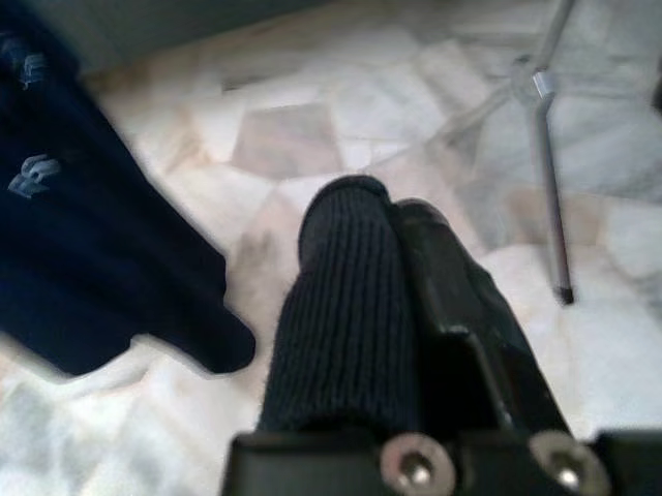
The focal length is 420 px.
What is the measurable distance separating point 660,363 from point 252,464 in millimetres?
789

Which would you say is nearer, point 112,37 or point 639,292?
point 639,292

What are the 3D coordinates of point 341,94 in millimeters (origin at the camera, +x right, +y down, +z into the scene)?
(28, -390, 1098)

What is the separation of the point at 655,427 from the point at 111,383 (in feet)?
2.99

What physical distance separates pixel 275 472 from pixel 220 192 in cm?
97.7

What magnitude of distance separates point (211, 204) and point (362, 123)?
41.4 cm

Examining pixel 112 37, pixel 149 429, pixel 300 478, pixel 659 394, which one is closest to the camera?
pixel 300 478

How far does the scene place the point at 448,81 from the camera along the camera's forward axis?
41.60 inches

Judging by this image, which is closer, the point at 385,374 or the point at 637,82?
the point at 385,374

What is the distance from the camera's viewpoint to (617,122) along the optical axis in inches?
35.18

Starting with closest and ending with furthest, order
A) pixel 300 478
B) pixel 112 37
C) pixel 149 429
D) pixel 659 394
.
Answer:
pixel 300 478 < pixel 659 394 < pixel 149 429 < pixel 112 37

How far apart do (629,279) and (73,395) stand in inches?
40.87

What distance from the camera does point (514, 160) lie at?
35.31 inches

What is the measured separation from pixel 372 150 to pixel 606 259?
0.52 m

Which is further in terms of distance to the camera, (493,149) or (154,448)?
(493,149)

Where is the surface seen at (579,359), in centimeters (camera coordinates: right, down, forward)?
(39.9, 18.7, 66.7)

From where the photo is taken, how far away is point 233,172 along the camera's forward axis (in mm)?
1015

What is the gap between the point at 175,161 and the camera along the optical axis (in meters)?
1.07

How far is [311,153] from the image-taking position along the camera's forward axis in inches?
39.57

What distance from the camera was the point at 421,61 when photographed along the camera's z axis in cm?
111.3

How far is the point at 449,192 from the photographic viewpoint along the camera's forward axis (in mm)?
883

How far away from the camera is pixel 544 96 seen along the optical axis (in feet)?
1.83

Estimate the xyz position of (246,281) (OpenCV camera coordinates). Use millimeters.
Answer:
(-172, 80, 853)
